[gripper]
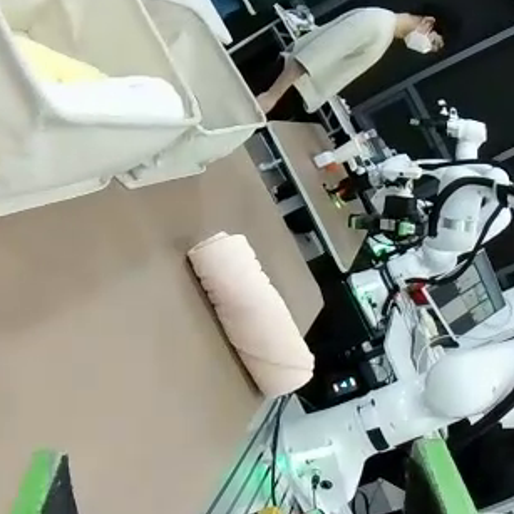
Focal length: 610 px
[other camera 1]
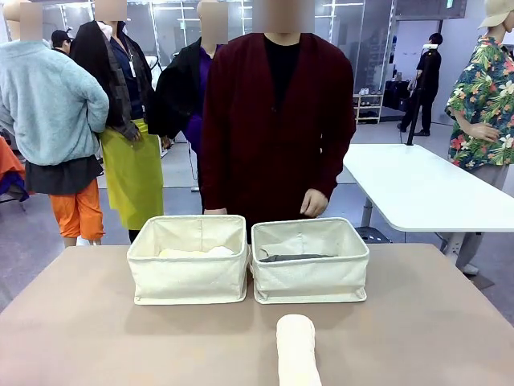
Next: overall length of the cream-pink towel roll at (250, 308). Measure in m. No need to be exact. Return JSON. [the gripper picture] {"answer_m": 0.21}
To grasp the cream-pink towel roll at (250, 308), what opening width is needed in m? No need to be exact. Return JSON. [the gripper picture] {"answer_m": 0.08}
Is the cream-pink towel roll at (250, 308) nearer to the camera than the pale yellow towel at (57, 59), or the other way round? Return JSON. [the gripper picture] {"answer": "pale yellow towel"}
